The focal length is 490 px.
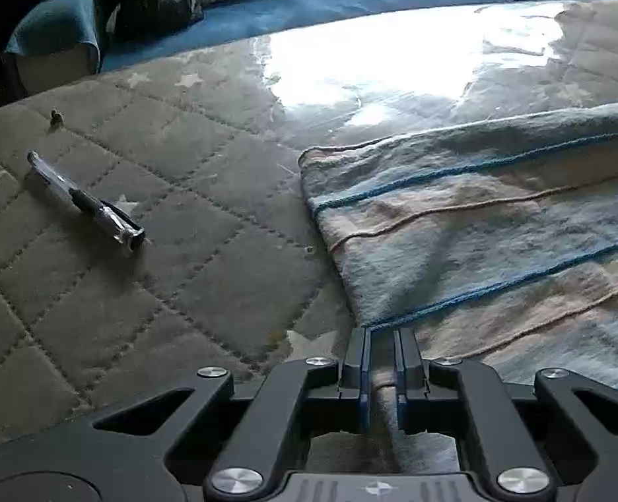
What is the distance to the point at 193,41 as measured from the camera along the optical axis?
114.6 cm

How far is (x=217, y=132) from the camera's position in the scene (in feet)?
0.944

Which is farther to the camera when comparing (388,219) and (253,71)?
(253,71)

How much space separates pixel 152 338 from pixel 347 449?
0.093 m

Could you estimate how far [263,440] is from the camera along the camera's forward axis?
0.077m

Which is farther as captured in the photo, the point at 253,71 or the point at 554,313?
the point at 253,71

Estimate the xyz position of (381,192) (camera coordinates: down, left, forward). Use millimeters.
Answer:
(-27, -34, 229)

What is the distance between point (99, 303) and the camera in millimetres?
214

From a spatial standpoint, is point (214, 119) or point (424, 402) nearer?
point (424, 402)

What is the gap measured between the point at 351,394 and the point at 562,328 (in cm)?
10.6

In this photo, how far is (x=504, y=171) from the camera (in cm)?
22.7

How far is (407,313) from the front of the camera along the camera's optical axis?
0.601 feet

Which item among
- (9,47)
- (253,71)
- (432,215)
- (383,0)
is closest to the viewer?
(432,215)

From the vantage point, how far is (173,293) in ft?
0.694

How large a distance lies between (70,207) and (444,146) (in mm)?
213

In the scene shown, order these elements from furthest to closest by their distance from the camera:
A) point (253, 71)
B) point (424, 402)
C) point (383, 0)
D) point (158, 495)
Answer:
1. point (383, 0)
2. point (253, 71)
3. point (424, 402)
4. point (158, 495)

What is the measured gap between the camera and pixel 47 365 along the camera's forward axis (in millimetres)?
195

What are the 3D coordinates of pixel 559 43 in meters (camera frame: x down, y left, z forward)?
(-0.159, -0.188, 0.316)

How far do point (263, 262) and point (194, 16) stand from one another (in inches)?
48.53

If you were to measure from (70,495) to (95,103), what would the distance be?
1.142ft

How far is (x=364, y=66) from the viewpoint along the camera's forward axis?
318 millimetres

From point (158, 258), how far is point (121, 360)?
0.054m

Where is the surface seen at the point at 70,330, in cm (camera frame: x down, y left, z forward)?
(3.7, 11.1, 20.6)
